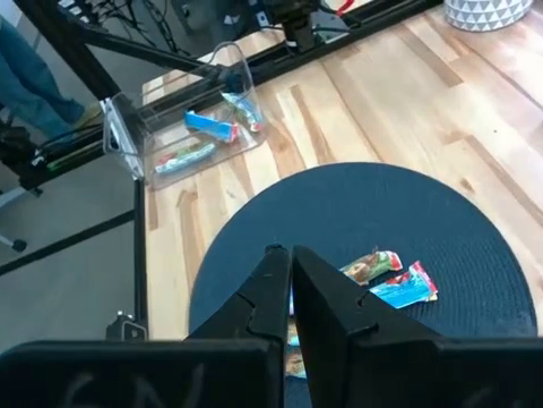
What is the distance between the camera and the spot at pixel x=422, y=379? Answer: The spot at pixel x=422, y=379 sits about 1.6 in away.
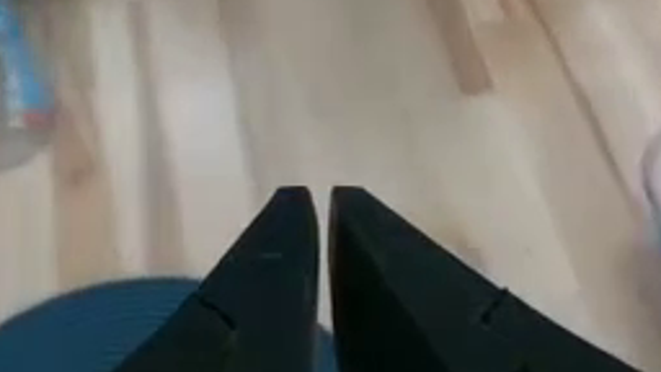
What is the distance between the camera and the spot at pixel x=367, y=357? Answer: The spot at pixel x=367, y=357 sits about 3.5 in away.
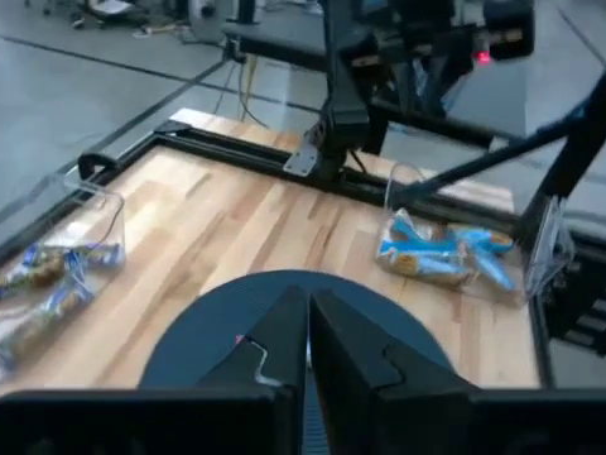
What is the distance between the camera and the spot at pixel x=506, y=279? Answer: The spot at pixel x=506, y=279 sits about 24.9 in away.
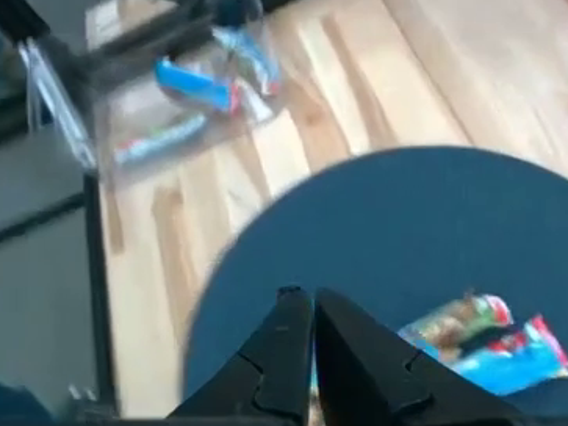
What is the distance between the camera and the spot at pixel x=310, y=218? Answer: The spot at pixel x=310, y=218 sits about 18.4 in away.
